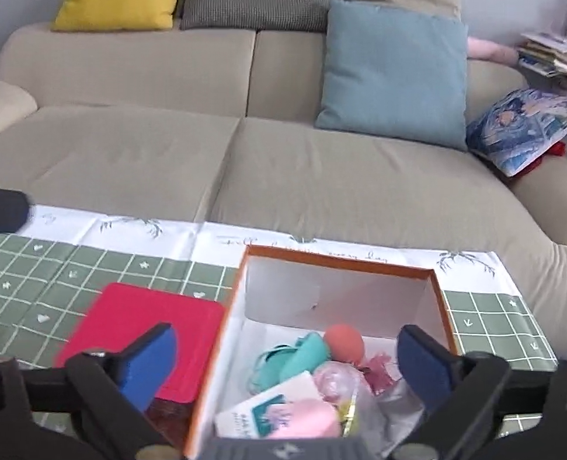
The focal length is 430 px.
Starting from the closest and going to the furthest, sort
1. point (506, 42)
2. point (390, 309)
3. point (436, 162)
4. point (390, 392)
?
point (390, 392) → point (390, 309) → point (436, 162) → point (506, 42)

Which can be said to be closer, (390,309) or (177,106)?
(390,309)

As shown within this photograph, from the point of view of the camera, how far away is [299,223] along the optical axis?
2.519 feet

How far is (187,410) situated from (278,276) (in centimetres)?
19.9

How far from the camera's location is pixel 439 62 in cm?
113.5

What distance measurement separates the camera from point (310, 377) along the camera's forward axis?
0.374 metres

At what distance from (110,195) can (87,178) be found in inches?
3.43

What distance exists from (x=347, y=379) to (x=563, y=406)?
34.2 centimetres

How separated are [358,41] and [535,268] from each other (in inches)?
30.57

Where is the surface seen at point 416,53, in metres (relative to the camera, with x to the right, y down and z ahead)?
(0.376, -0.500, 1.133)

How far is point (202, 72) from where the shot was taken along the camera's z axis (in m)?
1.260

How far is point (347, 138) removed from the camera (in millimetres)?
1091

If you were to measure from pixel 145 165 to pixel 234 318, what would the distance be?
55.6 centimetres

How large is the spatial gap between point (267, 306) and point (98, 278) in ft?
0.797

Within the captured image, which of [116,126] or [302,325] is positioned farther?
[116,126]

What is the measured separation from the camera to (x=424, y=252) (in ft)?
2.376

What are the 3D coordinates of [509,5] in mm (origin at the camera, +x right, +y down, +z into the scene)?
(813, -811, 1280)

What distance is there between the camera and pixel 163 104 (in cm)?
127.7

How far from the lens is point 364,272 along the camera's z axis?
47.3 centimetres

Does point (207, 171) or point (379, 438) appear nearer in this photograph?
point (379, 438)

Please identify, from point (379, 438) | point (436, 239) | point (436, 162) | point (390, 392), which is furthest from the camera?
point (436, 162)

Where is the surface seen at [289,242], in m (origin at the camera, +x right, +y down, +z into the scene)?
(0.010, 0.020, 0.701)

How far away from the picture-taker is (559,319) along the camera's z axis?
0.785 meters
